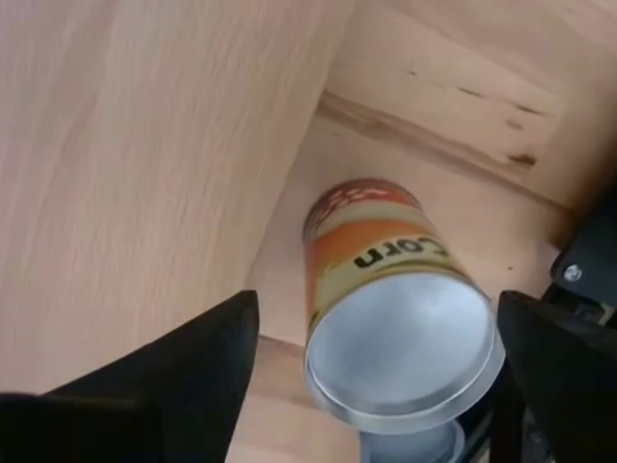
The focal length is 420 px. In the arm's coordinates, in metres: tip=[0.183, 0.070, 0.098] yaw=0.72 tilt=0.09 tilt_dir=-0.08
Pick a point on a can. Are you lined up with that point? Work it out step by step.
Can: at (404, 346)
Spot straight below the gripper: (375, 265)
Gap right in the image ~ 0.009 m
Gap up in the image ~ -0.026 m
Image right, in the arm's axes = (cos(yaw), sin(yaw)) = (cos(0.72), sin(0.72)) = (0.752, 0.659)
Image up, in the arm's axes = (-sin(yaw), cos(yaw)) = (-0.659, 0.752)
Move = gap right * image right + gap up * image up = 0.009 * (0.752, 0.659) + (-0.026) * (-0.659, 0.752) = (0.024, -0.014) m
Goal = tip + move = (0.183, 0.070) + (0.024, -0.014) = (0.207, 0.056) m
Distance to move = sqrt(0.024**2 + (-0.014)**2) = 0.028 m
Lined up (within 0.02 m)? 0.028 >= 0.02, so no
